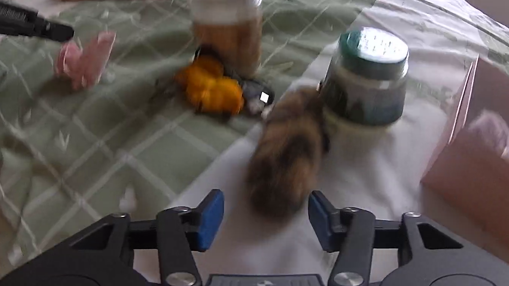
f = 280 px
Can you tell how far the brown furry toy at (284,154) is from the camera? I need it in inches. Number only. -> 7.2
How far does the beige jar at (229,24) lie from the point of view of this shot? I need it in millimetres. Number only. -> 253
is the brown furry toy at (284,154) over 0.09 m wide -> nope
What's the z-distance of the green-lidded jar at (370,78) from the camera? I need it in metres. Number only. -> 0.227
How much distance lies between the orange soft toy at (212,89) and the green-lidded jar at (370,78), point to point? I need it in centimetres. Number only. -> 13.8
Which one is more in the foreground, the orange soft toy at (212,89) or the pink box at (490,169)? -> pink box
